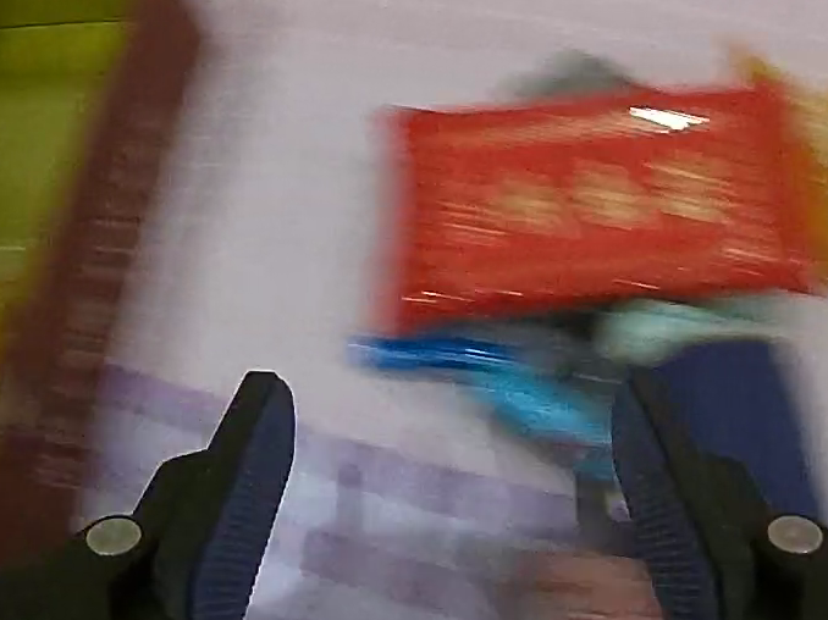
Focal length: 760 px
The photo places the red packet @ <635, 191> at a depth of 17.5 centimeters.
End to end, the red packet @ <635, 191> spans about 10.1 centimeters.
